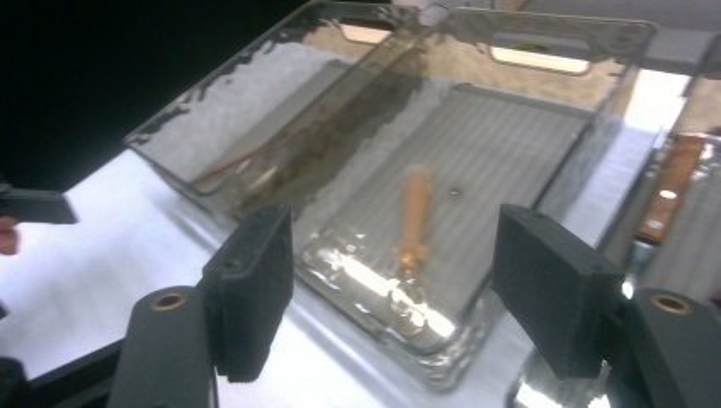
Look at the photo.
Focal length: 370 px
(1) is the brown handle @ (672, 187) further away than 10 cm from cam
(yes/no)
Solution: Yes
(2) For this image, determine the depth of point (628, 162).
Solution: Approximately 26.6 cm
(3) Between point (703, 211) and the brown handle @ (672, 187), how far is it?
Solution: Approximately 2.4 cm
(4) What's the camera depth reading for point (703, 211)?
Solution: Approximately 22.9 cm
